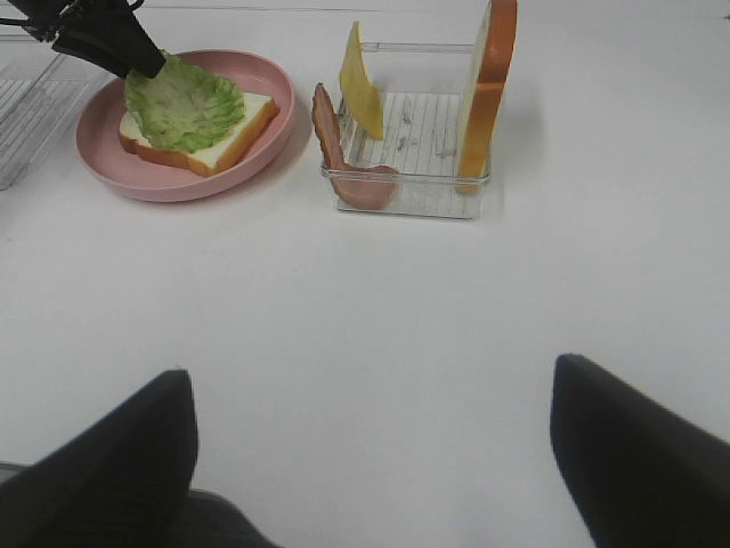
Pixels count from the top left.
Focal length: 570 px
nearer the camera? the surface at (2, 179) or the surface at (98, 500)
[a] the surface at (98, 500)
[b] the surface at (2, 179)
a

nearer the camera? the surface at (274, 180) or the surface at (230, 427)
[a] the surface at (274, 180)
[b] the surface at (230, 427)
b

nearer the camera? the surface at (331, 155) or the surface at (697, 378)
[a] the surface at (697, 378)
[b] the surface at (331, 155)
a

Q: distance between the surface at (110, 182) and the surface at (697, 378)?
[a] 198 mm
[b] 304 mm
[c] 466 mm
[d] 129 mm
c

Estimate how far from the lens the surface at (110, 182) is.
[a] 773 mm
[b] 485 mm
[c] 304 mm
b

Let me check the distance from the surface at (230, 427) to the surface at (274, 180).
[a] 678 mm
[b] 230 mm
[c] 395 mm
b

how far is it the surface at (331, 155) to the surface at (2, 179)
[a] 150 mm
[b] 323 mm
b

